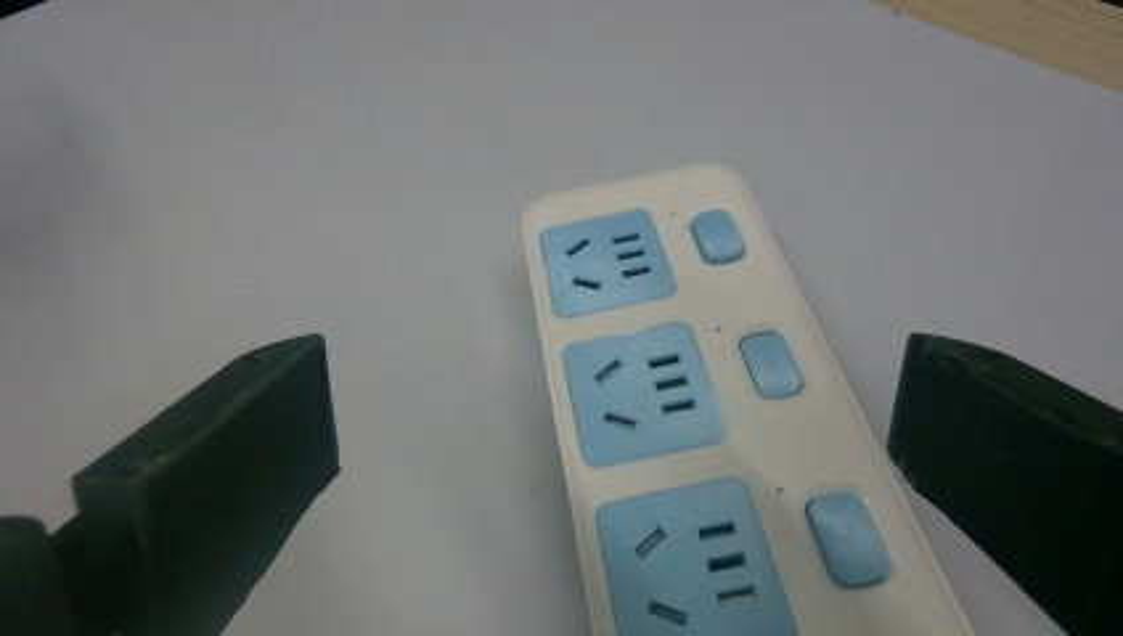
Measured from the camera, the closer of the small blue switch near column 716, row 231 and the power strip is the power strip.
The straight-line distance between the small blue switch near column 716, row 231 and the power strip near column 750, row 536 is 8.3 cm.
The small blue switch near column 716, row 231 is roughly 1.2 cm across.
